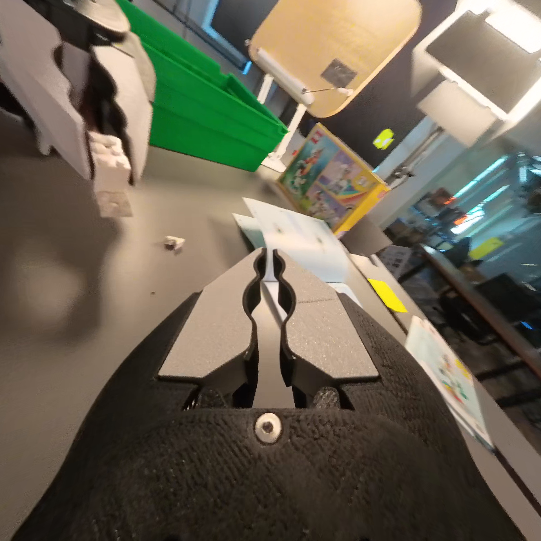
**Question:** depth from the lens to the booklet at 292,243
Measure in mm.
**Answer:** 289mm

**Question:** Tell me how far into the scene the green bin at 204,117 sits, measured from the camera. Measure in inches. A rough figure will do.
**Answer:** 12in

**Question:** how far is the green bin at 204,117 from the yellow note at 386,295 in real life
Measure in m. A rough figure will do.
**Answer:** 0.44m

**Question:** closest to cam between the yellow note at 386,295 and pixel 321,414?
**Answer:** pixel 321,414

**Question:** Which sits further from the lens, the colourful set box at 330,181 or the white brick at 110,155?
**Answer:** the colourful set box

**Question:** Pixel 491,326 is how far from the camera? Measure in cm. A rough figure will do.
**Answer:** 215cm

